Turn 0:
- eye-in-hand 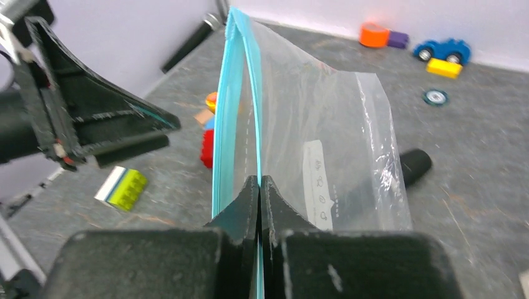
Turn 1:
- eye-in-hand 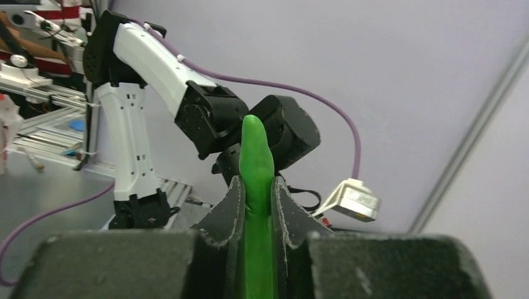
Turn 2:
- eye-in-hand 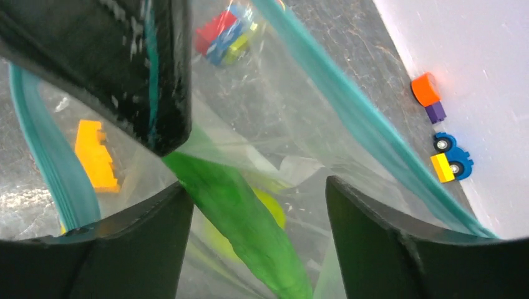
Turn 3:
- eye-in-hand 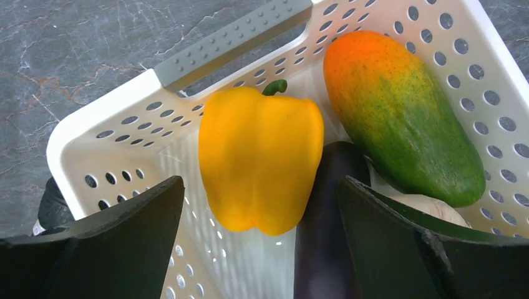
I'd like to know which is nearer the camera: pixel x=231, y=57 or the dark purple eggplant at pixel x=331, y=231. Pixel x=231, y=57
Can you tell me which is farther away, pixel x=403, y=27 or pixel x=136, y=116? Pixel x=403, y=27
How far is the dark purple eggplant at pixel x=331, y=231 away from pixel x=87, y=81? 21.2 cm
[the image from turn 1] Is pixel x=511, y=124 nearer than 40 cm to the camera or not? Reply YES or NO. NO
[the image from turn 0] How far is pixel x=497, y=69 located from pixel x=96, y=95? 62.3 cm
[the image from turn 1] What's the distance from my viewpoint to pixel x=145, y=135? 46.8 cm
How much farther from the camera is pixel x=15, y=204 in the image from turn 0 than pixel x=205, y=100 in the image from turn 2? 18.0 cm
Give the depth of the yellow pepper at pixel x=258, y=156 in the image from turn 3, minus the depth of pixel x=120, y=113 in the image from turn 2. 6.7 cm
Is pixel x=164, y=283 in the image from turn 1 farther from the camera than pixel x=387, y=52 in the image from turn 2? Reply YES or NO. NO
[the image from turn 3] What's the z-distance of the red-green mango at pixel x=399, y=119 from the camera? 14.1 cm
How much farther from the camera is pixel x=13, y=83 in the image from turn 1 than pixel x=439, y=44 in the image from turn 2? 52.8 cm
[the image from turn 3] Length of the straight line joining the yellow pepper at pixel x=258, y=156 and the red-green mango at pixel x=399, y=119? 7.6 cm
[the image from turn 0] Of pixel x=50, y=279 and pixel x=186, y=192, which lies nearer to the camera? Pixel x=50, y=279
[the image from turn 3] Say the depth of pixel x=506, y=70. 12.0 cm
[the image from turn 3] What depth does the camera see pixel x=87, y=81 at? 21.1 cm
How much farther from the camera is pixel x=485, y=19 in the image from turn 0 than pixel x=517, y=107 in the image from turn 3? 34.8 cm
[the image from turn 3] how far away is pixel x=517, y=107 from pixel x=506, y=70 1.8 cm
